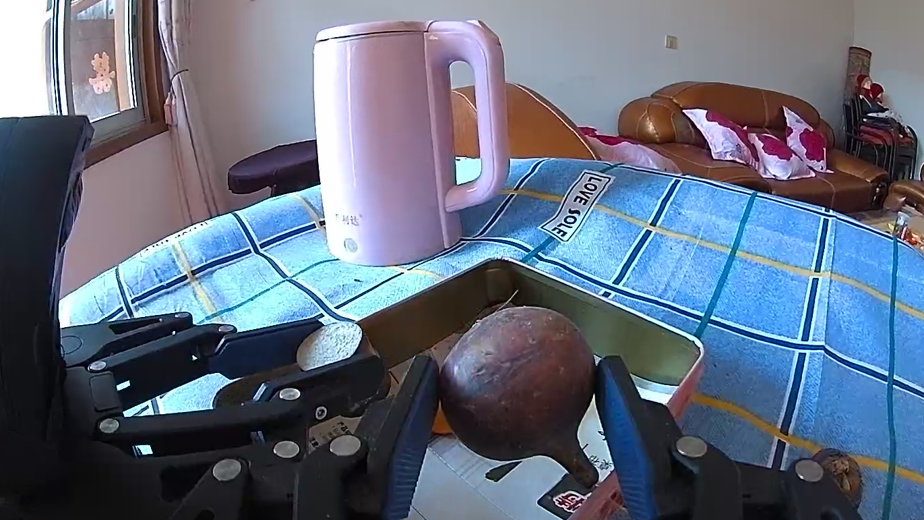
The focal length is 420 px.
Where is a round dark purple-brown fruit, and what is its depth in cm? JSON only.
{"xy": [517, 374], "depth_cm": 10.5}
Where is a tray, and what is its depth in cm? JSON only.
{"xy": [652, 334], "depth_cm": 21.0}
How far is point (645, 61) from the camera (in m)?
2.352
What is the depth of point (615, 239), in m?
0.354
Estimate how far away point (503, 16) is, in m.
2.019
